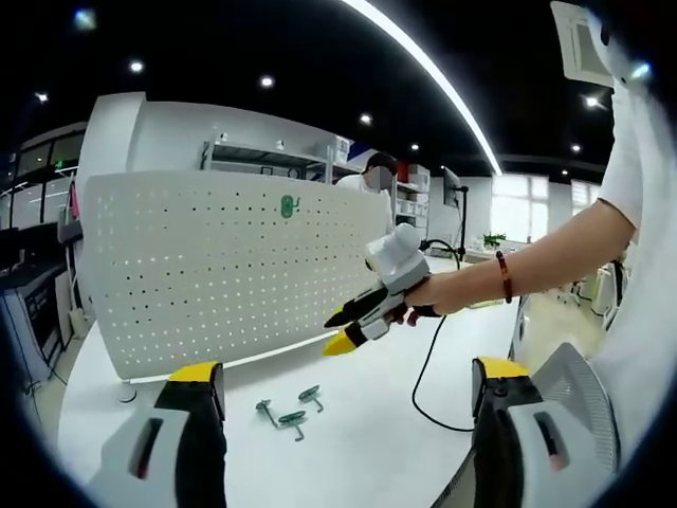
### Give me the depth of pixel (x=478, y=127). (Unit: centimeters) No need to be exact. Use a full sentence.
From the viewpoint of this photo, pixel (x=478, y=127) is 238 cm away.

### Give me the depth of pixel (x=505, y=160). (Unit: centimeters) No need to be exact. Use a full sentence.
From the viewpoint of this photo, pixel (x=505, y=160) is 397 cm away.

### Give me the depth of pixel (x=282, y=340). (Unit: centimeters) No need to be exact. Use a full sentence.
From the viewpoint of this photo, pixel (x=282, y=340) is 46 cm away.

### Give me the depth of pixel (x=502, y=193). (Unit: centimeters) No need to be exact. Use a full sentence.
From the viewpoint of this photo, pixel (x=502, y=193) is 438 cm away.

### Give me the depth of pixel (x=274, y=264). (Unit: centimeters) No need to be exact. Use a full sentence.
From the viewpoint of this photo, pixel (x=274, y=264) is 42 cm away.

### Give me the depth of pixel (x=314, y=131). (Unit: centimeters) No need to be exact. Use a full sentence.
From the viewpoint of this photo, pixel (x=314, y=131) is 320 cm away.

